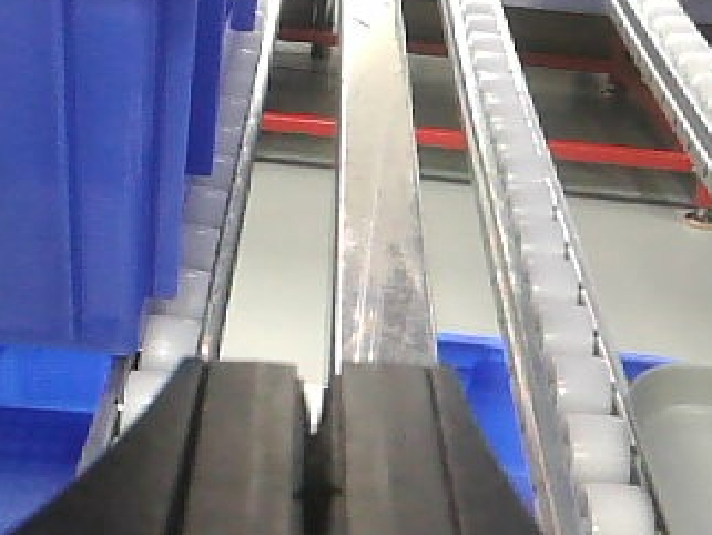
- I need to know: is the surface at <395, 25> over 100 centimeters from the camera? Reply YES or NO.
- NO
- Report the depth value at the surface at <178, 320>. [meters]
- Depth: 0.44 meters.
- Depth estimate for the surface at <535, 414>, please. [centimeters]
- It's about 45 centimeters away.
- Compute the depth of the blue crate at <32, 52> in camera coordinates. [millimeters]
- Approximately 337 millimeters.
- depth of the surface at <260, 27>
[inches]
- 29 inches, roughly.
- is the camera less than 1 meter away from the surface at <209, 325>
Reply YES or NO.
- YES
